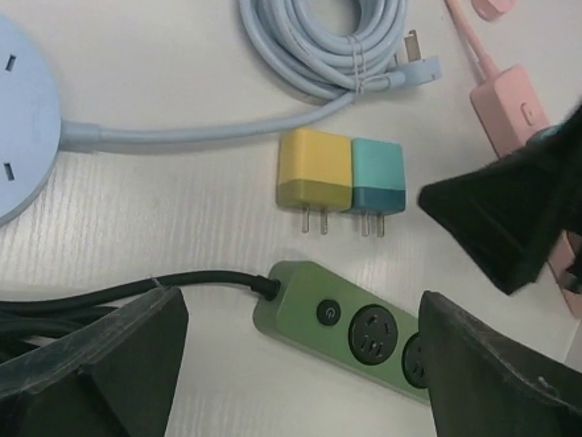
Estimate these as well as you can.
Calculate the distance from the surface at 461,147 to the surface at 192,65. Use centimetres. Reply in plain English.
The distance from the surface at 461,147 to the surface at 192,65 is 21.9cm.

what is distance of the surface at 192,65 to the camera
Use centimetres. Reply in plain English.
The surface at 192,65 appears at a camera distance of 30.4cm.

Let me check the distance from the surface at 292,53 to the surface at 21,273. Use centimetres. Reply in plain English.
Taking depth into account, the surface at 292,53 and the surface at 21,273 are 18.7cm apart.

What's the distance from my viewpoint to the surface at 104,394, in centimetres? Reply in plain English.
From where the picture was taken, the surface at 104,394 is about 9.5cm away.

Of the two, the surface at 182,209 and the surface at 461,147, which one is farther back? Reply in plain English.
From the camera's viewpoint, the farther of the surface at 182,209 and the surface at 461,147 is the surface at 461,147.

